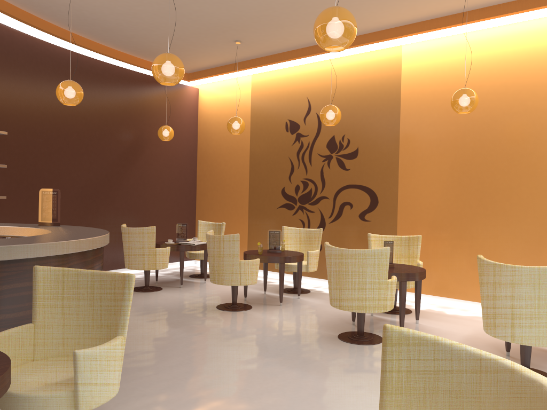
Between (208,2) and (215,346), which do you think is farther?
(208,2)

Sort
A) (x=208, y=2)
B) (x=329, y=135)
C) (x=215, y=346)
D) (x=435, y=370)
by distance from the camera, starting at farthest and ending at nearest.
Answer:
(x=329, y=135) → (x=208, y=2) → (x=215, y=346) → (x=435, y=370)

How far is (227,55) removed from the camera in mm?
8458

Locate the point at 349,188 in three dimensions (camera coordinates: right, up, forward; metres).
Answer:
(1.25, 0.28, 7.85)

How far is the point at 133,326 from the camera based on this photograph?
17.3 ft

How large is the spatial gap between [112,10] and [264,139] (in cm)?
352

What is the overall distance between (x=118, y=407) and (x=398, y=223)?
5148 millimetres

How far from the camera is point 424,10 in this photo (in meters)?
6.27

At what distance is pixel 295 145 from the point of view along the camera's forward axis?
337 inches

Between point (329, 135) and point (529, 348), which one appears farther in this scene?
point (329, 135)

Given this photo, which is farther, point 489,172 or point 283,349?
point 489,172

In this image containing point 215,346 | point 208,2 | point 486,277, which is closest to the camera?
point 486,277

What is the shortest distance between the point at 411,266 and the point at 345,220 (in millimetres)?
2230

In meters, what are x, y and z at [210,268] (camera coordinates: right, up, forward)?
(-0.81, -0.82, 6.15)

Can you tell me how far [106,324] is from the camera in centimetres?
288

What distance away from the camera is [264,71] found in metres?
9.01

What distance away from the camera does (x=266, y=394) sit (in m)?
3.54

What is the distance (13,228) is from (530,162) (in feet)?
20.6

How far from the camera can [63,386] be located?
2.45 metres

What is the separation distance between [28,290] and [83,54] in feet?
19.5

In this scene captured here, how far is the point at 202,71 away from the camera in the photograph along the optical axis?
9472mm

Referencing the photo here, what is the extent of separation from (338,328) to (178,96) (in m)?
6.28

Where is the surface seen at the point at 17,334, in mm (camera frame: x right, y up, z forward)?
(-1482, -750, 2741)
